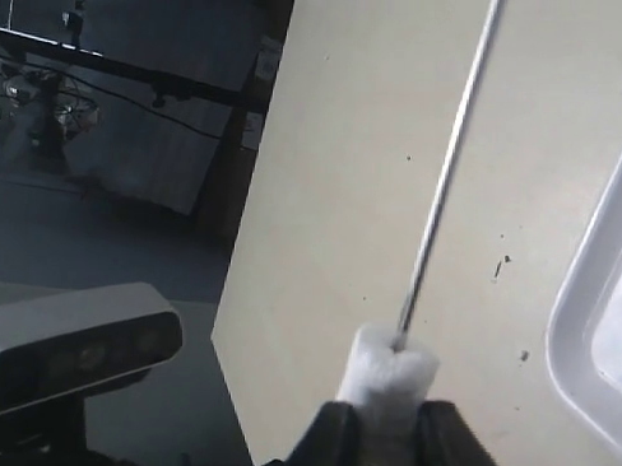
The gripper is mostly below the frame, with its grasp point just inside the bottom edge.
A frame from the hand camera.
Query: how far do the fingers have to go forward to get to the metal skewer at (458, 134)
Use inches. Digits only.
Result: 10.8
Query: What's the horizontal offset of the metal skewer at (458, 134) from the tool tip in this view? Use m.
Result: 0.042 to the right
